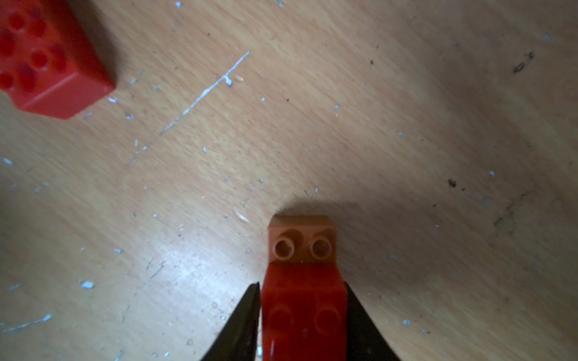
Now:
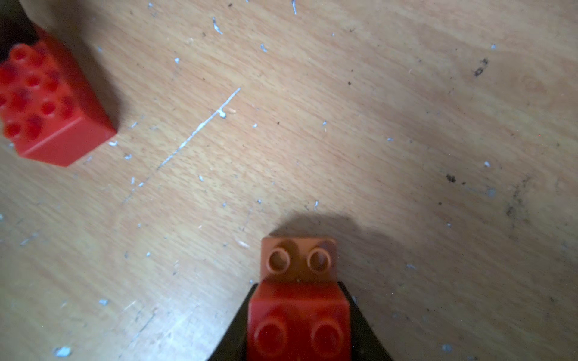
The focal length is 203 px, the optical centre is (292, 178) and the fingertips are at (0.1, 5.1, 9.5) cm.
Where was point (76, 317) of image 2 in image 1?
[95, 260]
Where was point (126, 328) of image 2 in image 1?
[139, 274]
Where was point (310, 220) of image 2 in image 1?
[308, 205]
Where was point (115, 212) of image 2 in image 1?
[121, 173]
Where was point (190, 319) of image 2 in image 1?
[194, 274]
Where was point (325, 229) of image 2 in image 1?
[320, 214]
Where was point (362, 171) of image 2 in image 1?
[366, 164]
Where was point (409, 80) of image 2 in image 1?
[438, 67]
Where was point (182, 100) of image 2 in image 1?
[185, 57]
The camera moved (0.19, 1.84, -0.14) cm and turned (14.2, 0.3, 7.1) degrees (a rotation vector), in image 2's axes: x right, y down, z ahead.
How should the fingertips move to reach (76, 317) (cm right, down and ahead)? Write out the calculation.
Match in image 1: (95, 260)
Lens distortion: small
With the camera's turn undone = (95, 260) rotated by (-14.2, -0.3, -7.1) degrees = (77, 357)
Shift in y = 357 - 317 = 40 px
Pixels from centre = 357 - 178 = 179 px
Depth = (focal length * move down - pixels from centre * move ahead) / shift = (203 * 1.84 - 179 * (-0.14)) / 40 = (373.52 - (-25.06)) / 40 = 398.58 / 40 = 10.0 cm
Right of the camera ≈ -10.6 cm
Down from the camera ≈ 6.4 cm
Offset = (right, down, depth) - fingertips = (-10.6, 6.4, 10.0) - (0.1, 5.1, 9.5) = (-10.7, 1.3, 0.5) cm
Would closing now pinch that exact spot? no
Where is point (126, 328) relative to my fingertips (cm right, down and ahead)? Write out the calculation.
Match in image 1: (139, 274)
Lens distortion: small
With the camera's turn undone = (139, 274) rotated by (-14.2, -0.3, -7.1) degrees = (127, 370)
Shift in y = 370 - 328 = 42 px
Pixels from centre = 370 - 178 = 192 px
Depth = (focal length * move down - pixels from centre * move ahead) / shift = (203 * 1.84 - 192 * (-0.14)) / 42 = (373.52 - (-26.88)) / 42 = 400.4 / 42 = 9.5 cm
Right of the camera ≈ -7.9 cm
Down from the camera ≈ 6.6 cm
Offset = (right, down, depth) - fingertips = (-7.9, 6.6, 9.5) - (0.1, 5.1, 9.5) = (-8.0, 1.5, 0.0) cm
Would closing now pinch that exact spot? no
